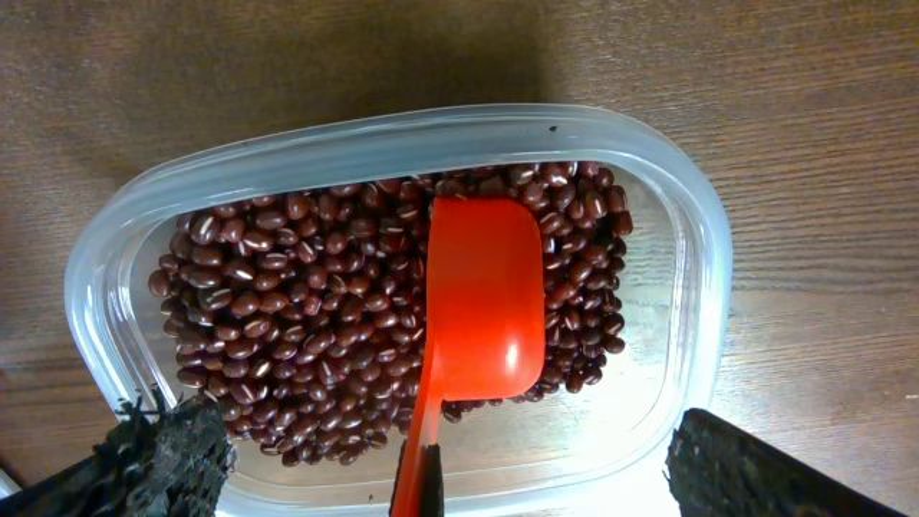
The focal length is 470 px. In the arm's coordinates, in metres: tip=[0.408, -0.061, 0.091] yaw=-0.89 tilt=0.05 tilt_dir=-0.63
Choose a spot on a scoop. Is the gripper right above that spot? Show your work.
Scoop: at (486, 316)
Spot straight below the gripper: (450, 361)
Error right in the picture ≈ 0.009 m
Error up in the picture ≈ 0.011 m
Picture right, in the arm's axes = (cos(yaw), sin(yaw)) = (cos(-0.89), sin(-0.89)) = (0.629, -0.777)
Picture up, in the arm's axes = (-sin(yaw), cos(yaw)) = (0.777, 0.629)
Move = error right × picture right + error up × picture up = 0.009 × (0.629, -0.777) + 0.011 × (0.777, 0.629) = (0.014, 0.000) m
Goal = tip + move = (0.408, -0.061) + (0.014, 0.000) = (0.422, -0.061) m
Distance to move = √(0.014² + 0.000²) = 0.014 m
Lined up (within 0.02 m)? 0.014 < 0.02, so yes
